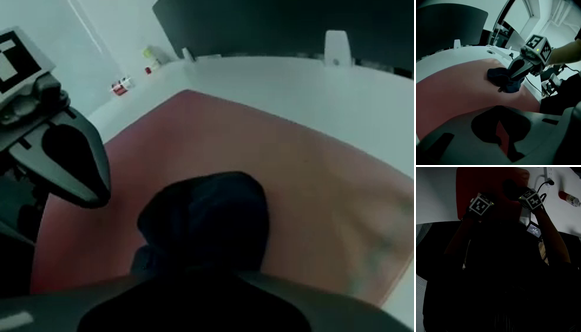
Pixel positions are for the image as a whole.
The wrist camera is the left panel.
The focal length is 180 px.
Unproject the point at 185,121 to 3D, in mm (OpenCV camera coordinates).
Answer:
(-33, -71, 278)

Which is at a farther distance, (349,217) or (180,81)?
(180,81)

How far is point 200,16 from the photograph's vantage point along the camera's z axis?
1.320 feet

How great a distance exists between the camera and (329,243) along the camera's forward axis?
9.0 centimetres

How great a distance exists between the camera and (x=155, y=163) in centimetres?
22.9

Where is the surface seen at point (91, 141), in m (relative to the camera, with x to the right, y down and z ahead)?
(-0.126, -0.028, 0.175)

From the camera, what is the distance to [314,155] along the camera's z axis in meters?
0.140

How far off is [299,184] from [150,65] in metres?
0.877

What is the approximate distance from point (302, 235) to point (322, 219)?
0.018m

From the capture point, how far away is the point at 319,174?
12.6 centimetres

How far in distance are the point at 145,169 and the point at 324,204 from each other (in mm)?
202

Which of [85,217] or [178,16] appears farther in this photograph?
[178,16]

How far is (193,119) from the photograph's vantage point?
26.9 cm

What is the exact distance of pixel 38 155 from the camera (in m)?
0.126

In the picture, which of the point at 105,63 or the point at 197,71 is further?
the point at 105,63

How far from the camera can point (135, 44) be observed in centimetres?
69.6

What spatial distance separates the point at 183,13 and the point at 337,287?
0.652 m

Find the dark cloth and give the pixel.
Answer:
[205, 217]
